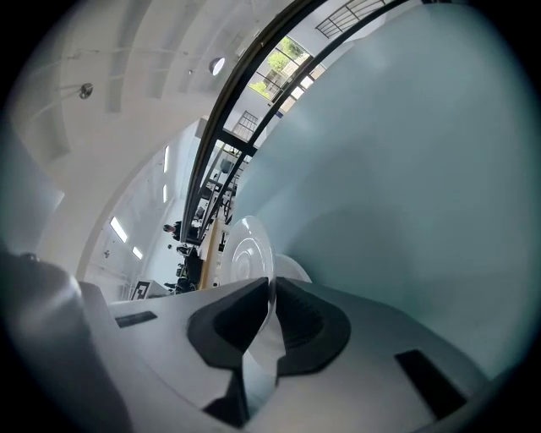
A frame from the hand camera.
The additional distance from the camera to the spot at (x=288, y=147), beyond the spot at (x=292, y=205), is 3.2 in.
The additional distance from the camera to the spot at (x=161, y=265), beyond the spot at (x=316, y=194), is 175.7 in.
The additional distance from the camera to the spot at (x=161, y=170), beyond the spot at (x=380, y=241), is 157.0 in.
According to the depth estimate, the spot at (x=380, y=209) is 3.6 in from the camera.
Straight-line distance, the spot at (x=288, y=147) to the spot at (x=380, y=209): 9.7 in.
